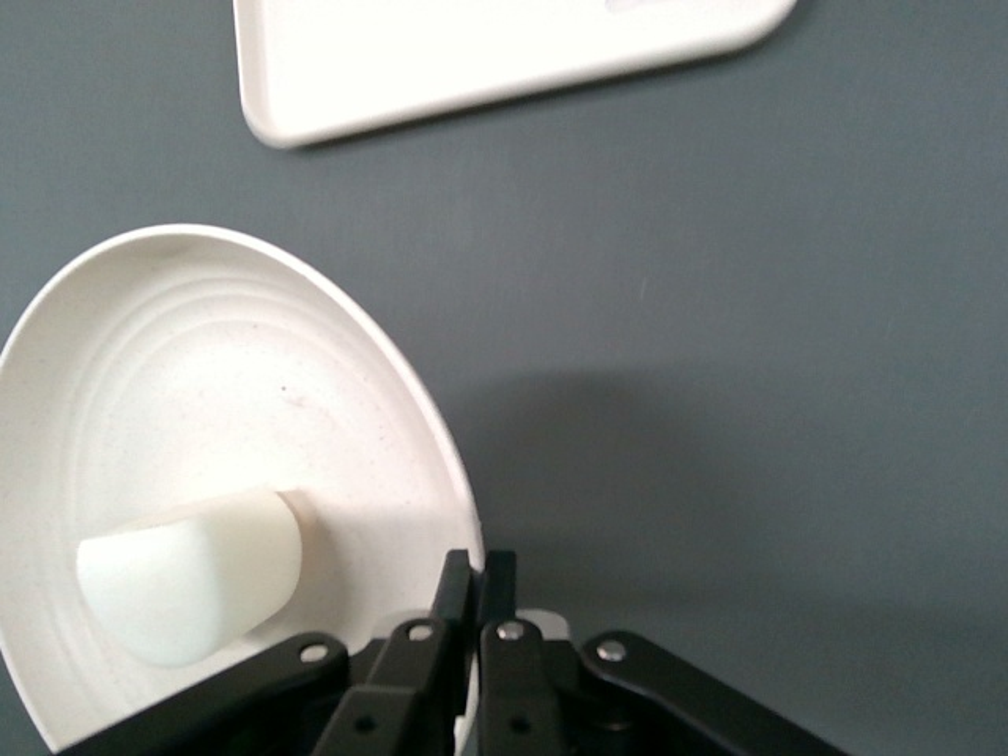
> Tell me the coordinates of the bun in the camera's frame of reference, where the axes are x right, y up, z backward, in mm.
[-83, -51, -157]
